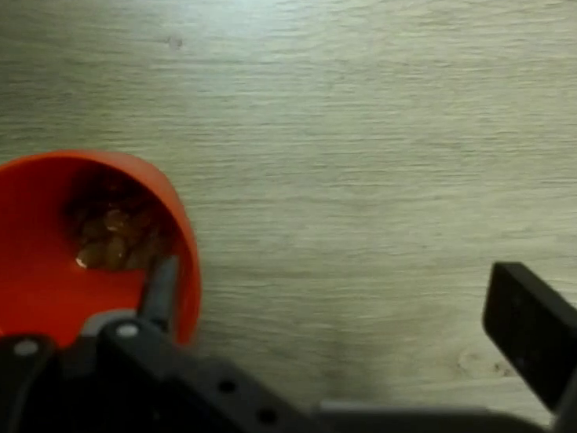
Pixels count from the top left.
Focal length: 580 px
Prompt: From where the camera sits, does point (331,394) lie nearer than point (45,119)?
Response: no

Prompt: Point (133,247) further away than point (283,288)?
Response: no

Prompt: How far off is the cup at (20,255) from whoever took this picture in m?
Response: It's roughly 0.222m from the lens.

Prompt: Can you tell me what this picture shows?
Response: A black gripper with its jaws open is over a wood-grain surface, with one finger at the rim of a red cup or bowl that has some small brown pieces inside.

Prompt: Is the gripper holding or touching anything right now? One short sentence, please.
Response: One of its fingers reaches over the rim of a red container and seems to be touching it, but the gripper's jaws are wide open.

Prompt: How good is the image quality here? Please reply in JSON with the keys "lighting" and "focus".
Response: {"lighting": "somewhat dim, with a brighter patch at the top of the surface", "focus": "soft and slightly blurry"}

